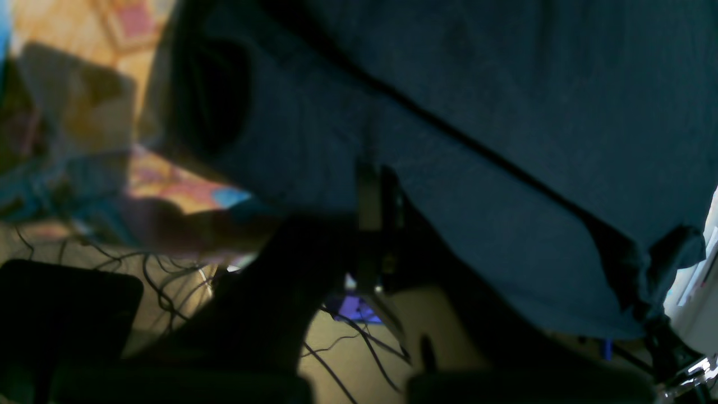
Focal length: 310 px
[request] How far from the camera would you say the spot at pixel (184, 353) is?
[reply] 5.2 centimetres
[request] Compute the depth of the spot at pixel (195, 356) in camera coordinates.
[reply] 5.1 centimetres
[request] In the actual world, the spot at pixel (195, 356) is how far from the spot at pixel (184, 353)?
[reply] 0.2 centimetres
